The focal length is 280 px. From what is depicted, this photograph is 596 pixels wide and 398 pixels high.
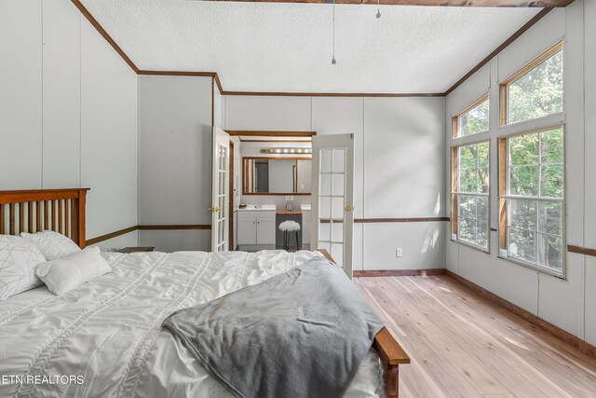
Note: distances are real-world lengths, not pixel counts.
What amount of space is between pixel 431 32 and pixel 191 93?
2.79m

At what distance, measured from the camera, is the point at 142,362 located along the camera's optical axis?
3.23 ft

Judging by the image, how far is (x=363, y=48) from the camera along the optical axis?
116 inches

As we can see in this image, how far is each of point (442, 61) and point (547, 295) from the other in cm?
263

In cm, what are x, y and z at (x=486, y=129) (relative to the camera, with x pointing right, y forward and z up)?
(228, 339, 84)

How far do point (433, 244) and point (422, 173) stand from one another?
3.54ft

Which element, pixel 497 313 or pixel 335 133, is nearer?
pixel 497 313

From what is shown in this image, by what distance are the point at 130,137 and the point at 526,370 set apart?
432 centimetres

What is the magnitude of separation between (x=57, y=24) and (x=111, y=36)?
0.74 metres

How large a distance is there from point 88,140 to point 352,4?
254 cm

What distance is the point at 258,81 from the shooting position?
12.3ft

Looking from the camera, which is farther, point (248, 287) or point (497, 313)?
point (497, 313)

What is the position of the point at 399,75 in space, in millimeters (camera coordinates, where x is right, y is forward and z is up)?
(1287, 3574, 1577)

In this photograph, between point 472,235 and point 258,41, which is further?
point 472,235

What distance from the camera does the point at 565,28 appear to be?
7.62 ft

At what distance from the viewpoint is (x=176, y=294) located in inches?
59.8

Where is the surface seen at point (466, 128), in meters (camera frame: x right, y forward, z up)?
(2.29, 3.83, 0.97)

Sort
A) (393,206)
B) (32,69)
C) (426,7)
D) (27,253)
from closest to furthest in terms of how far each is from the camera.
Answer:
(27,253) → (32,69) → (426,7) → (393,206)

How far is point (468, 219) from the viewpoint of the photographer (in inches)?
149

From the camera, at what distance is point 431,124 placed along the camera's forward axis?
4.20 m

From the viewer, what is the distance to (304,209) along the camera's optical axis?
593 cm

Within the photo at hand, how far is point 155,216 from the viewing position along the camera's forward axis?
3568 millimetres

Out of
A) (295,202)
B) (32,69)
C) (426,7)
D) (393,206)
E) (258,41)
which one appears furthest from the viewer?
(295,202)
